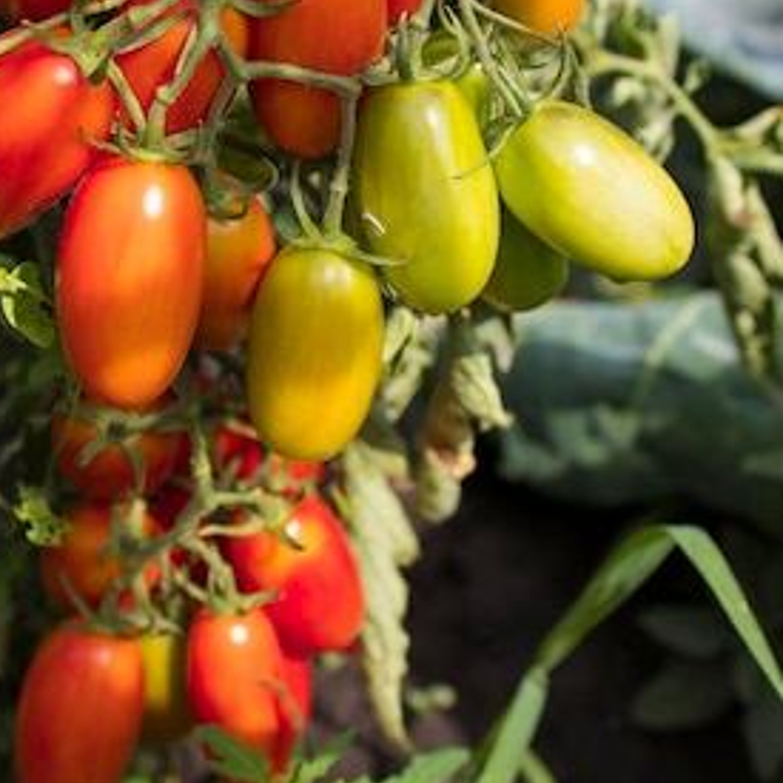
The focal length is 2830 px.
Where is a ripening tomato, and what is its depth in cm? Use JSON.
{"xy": [129, 277], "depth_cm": 72.5}
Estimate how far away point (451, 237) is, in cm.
73.8
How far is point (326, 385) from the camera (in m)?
0.764
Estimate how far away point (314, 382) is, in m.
0.763
